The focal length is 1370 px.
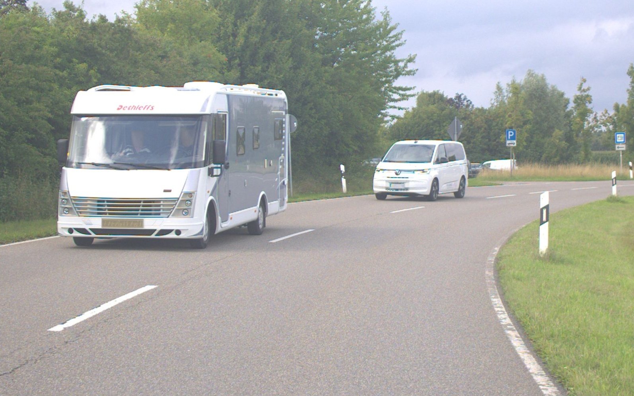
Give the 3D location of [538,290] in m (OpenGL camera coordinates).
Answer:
(2.41, -1.01, -14.95)

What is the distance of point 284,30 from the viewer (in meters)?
51.4

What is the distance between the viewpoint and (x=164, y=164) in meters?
21.5

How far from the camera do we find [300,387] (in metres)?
9.07

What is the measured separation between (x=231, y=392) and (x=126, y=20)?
93.6ft

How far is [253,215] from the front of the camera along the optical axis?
23.4m

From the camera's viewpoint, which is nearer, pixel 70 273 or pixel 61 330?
pixel 61 330

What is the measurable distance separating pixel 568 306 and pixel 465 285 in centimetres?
268

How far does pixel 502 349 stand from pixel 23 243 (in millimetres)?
12124

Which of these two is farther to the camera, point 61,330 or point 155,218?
point 155,218

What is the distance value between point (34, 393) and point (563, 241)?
1617 cm

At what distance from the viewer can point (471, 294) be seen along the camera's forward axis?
15185mm

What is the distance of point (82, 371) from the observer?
9418mm

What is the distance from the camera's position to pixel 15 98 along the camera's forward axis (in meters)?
28.8

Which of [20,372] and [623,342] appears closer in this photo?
[20,372]

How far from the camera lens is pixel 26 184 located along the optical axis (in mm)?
29045

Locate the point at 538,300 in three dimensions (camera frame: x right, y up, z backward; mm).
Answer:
(2259, -1040, -13993)

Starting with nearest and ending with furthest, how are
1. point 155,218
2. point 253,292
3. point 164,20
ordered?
point 253,292 < point 155,218 < point 164,20

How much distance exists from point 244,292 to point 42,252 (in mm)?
5779

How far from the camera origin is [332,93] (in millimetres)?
51012

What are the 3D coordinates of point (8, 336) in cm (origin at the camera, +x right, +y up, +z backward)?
(-247, -110, -1095)

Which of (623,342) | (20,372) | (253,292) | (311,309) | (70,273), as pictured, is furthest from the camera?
(70,273)

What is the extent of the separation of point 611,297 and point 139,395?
25.5ft
